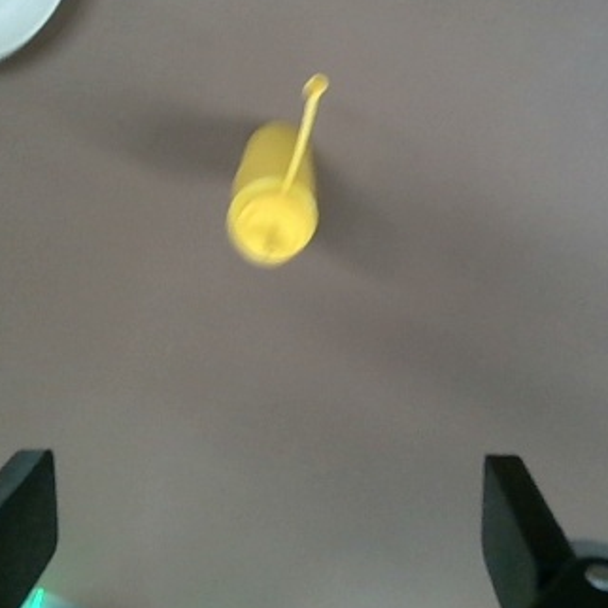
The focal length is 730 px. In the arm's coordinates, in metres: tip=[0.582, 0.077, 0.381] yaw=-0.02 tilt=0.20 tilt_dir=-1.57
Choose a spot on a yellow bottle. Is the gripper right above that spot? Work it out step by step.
Yellow bottle: pixel (274, 195)
Spot straight below the gripper: (296, 179)
Gap right in the image ~ -0.012 m
Gap up in the image ~ -0.007 m
Image right, in the arm's axes = (cos(yaw), sin(yaw)) = (cos(-0.02), sin(-0.02)) = (1.000, -0.020)
Image up, in the arm's axes = (-sin(yaw), cos(yaw)) = (0.020, 1.000)
Move = gap right * image right + gap up * image up = -0.012 * (1.000, -0.020) + (-0.007) * (0.020, 1.000) = (-0.012, -0.007) m
Target = tip + move = (0.582, 0.077) + (-0.012, -0.007) = (0.570, 0.070) m
Length of the move = sqrt((-0.012)**2 + (-0.007)**2) = 0.014 m
Lined up (within 0.02 m)? 0.014 < 0.02, so yes
